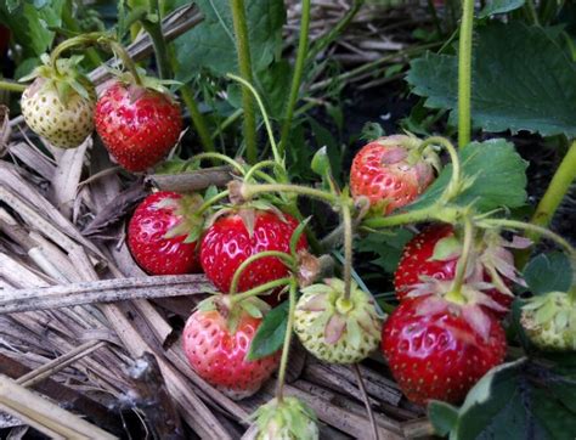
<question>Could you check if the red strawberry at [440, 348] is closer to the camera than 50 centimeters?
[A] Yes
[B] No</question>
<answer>[A] Yes</answer>
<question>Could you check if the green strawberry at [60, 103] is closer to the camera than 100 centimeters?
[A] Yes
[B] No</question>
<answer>[A] Yes</answer>
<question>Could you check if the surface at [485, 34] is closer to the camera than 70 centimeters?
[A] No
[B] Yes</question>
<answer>[B] Yes</answer>
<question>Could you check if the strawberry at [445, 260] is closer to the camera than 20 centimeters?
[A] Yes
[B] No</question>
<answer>[B] No</answer>
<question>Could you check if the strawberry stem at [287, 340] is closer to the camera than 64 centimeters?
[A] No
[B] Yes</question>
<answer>[B] Yes</answer>
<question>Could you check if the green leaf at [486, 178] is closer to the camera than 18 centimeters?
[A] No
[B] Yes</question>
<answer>[A] No</answer>
